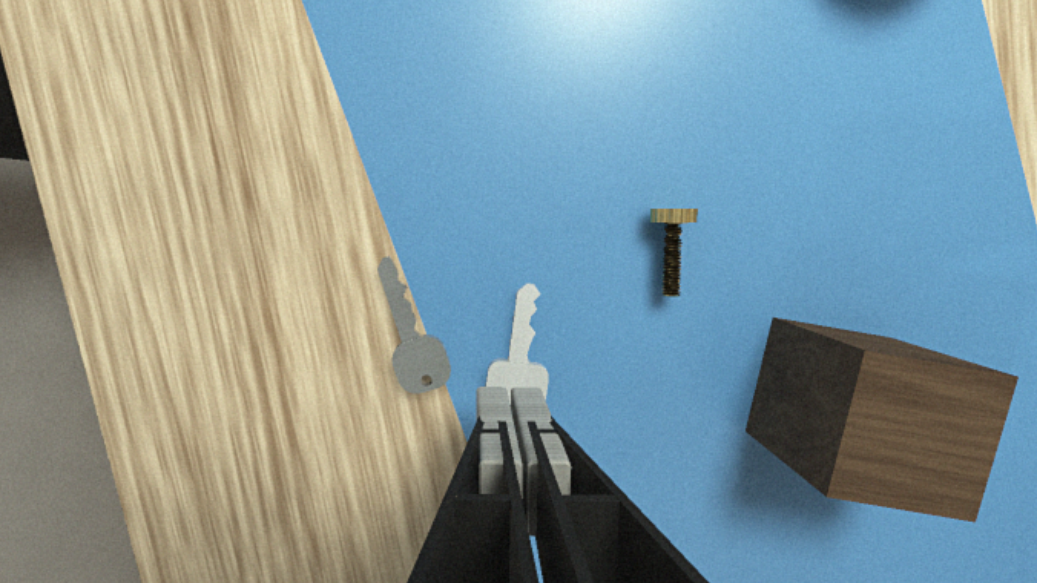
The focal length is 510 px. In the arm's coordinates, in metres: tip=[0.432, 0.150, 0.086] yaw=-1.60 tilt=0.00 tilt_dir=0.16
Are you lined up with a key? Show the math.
Key: pixel (519, 349)
Going straight down, the gripper lands at: (501, 379)
Error right in the image ≈ 0.006 m
Error up in the image ≈ 0.010 m
Image right, in the arm's axes = (cos(yaw), sin(yaw)) = (cos(-1.60), sin(-1.60)) = (-0.029, -1.000)
Image up, in the arm's axes = (-sin(yaw), cos(yaw)) = (1.000, -0.029)
Move = error right × image right + error up × image up = 0.006 × (-0.029, -1.000) + 0.010 × (1.000, -0.029) = (0.010, -0.006) m
New position = tip + move = (0.432, 0.150) + (0.010, -0.006) = (0.442, 0.144) m
Length of the move = √(0.010² + (-0.006)²) = 0.012 m
Lined up (within 0.02 m)? 0.012 < 0.02, so yes
